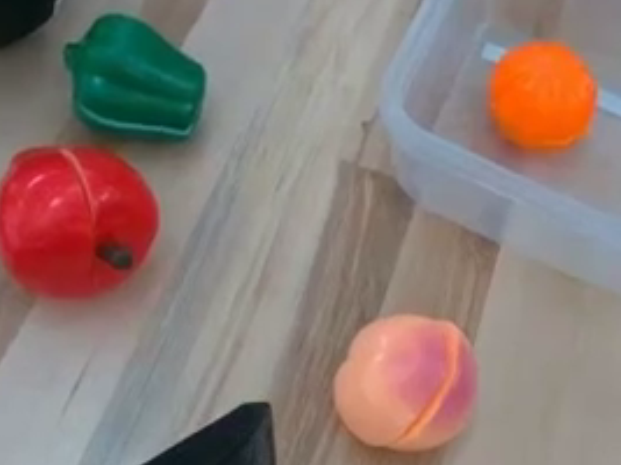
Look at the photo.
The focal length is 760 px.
[request] Using column numbers that increase to the right, is the column of the red fruit at pixel (75, 201) the bigger number compared with the orange toy fruit at pixel (540, 87)?
A. no
B. yes
[reply] A.
[request] Numbering the items starting from the image's left edge, which gets number 1, the orange toy fruit at pixel (540, 87) or the red fruit at pixel (75, 201)?
A. the orange toy fruit
B. the red fruit
[reply] B.
[request] When handing tools across in bottom-to-top image order, which of the orange toy fruit at pixel (540, 87) or the red fruit at pixel (75, 201) passes over first?
A. the orange toy fruit
B. the red fruit
[reply] B.
